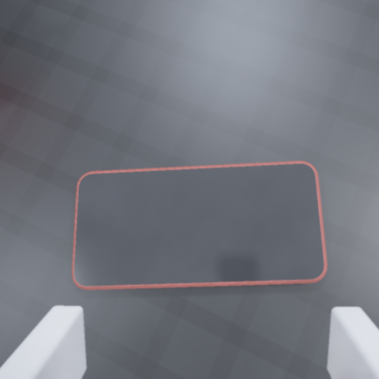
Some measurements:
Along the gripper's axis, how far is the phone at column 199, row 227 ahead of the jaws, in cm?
11
